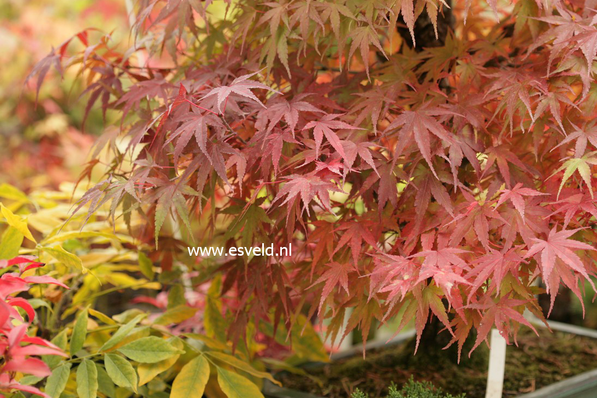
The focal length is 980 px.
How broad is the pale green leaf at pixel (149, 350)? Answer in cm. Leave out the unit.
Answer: 2.7
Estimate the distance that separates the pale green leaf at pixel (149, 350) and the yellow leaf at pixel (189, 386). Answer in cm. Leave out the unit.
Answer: 5.5
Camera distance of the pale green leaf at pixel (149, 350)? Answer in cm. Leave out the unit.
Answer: 99.1
